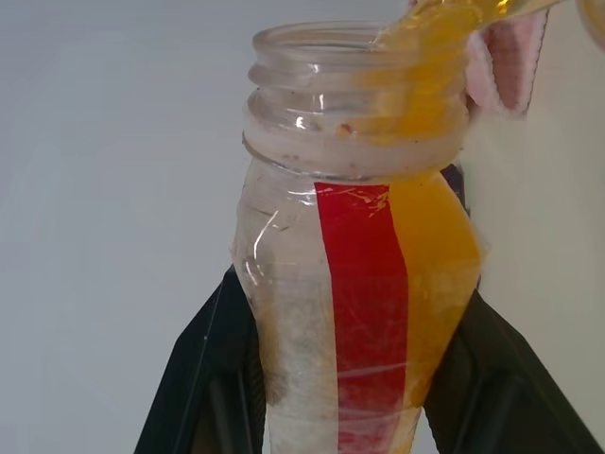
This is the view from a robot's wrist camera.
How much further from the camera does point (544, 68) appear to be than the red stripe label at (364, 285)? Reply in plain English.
Taking the red stripe label at (364, 285) as the reference, point (544, 68) is farther away by 27.5 cm.

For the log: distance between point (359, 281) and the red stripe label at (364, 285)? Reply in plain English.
The Euclidean distance from point (359, 281) to the red stripe label at (364, 285) measures 0.1 cm.

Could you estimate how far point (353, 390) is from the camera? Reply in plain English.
In camera coordinates, point (353, 390) has a depth of 6.9 cm.

